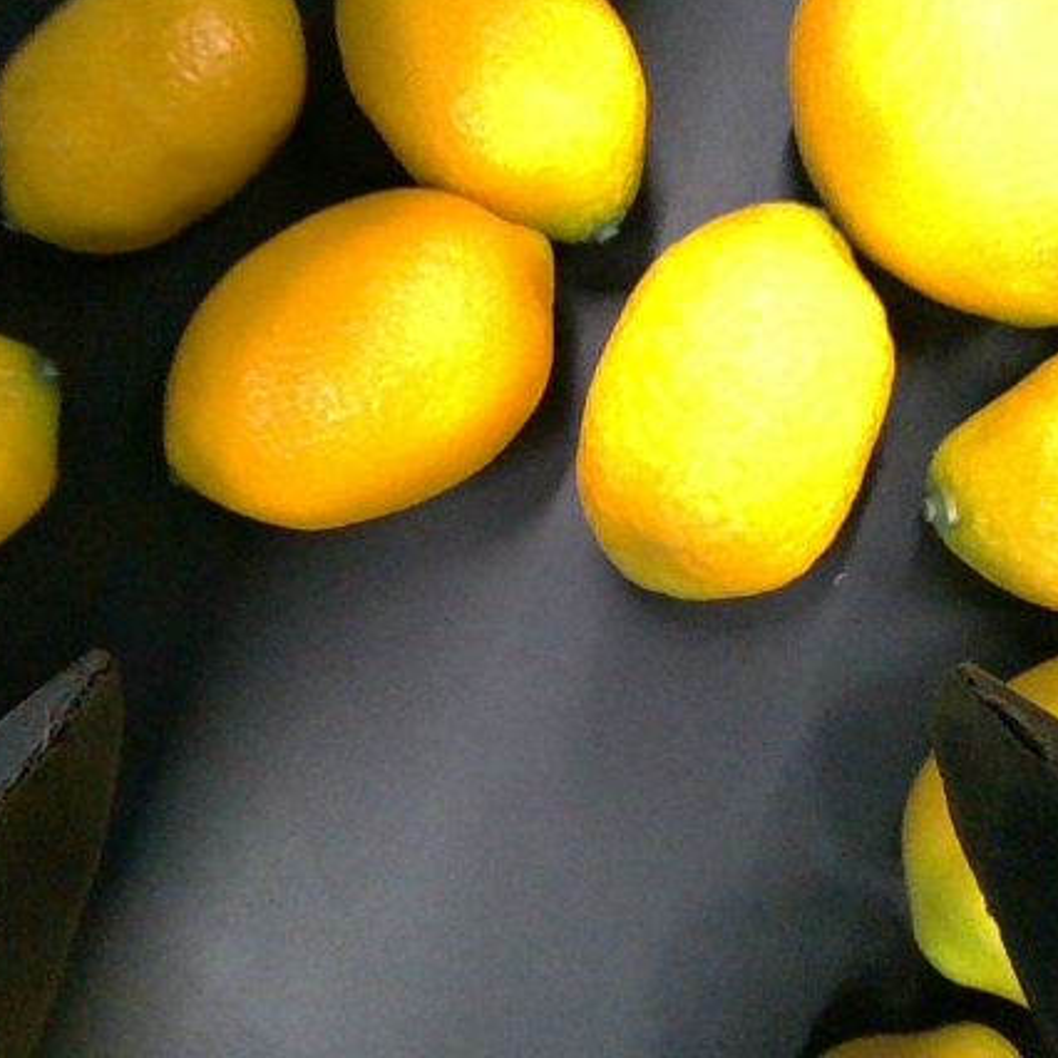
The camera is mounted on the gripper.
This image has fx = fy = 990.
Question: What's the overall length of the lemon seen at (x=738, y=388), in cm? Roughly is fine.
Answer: about 7 cm

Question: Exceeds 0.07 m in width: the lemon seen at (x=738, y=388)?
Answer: no

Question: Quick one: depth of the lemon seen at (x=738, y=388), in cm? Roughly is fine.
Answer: about 17 cm

